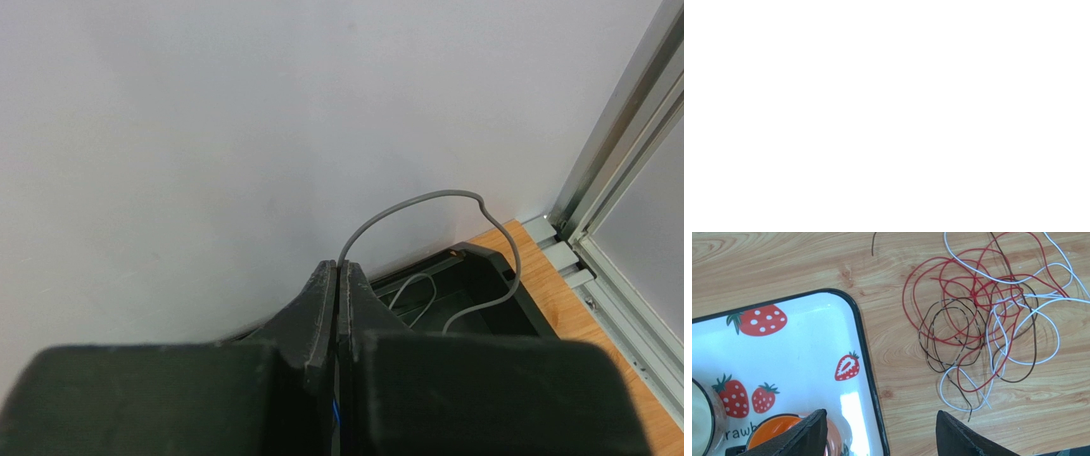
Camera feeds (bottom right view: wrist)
gripper tip distance to the strawberry tray at <799, 329>: 26.9 cm.
